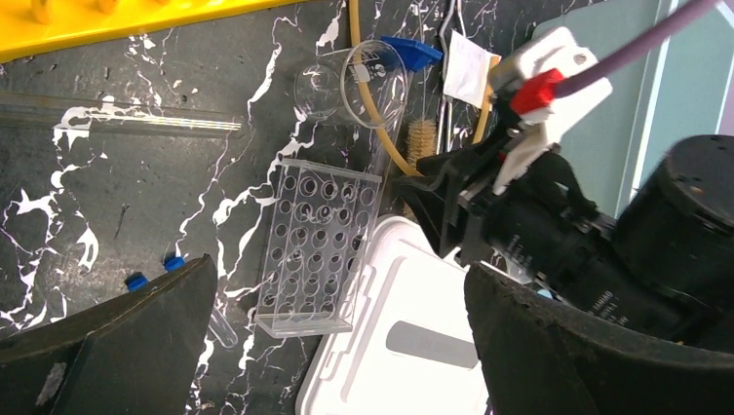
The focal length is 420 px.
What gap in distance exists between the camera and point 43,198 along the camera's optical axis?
232 mm

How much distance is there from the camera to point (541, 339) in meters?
0.093

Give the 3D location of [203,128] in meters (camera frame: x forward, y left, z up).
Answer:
(0.283, 0.112, 0.054)

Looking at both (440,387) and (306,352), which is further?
(440,387)

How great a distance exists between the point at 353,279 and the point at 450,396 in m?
0.219

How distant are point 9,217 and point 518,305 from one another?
267 mm

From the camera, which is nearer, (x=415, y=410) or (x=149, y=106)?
(x=149, y=106)

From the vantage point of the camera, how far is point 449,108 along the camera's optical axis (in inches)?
16.87

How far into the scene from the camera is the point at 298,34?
31.7 centimetres

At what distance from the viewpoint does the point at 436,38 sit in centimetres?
40.7

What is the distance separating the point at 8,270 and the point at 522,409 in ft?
0.895

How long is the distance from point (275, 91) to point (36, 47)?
14.6cm

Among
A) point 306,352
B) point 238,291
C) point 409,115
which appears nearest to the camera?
point 238,291

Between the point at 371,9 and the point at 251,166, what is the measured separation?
16.9 cm

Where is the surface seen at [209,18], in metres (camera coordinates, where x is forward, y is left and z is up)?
(0.271, 0.103, 0.124)

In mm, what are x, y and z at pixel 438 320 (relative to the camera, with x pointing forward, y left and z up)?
(452, -75, -121)

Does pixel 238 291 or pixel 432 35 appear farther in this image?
pixel 432 35

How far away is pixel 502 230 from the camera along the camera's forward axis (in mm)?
263

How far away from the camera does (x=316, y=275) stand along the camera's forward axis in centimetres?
35.7

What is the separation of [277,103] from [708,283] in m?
0.274

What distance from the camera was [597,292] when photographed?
0.764ft

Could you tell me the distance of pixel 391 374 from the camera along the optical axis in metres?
0.420

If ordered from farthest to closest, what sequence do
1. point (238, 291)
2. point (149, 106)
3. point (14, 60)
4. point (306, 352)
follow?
point (306, 352) > point (238, 291) > point (149, 106) > point (14, 60)
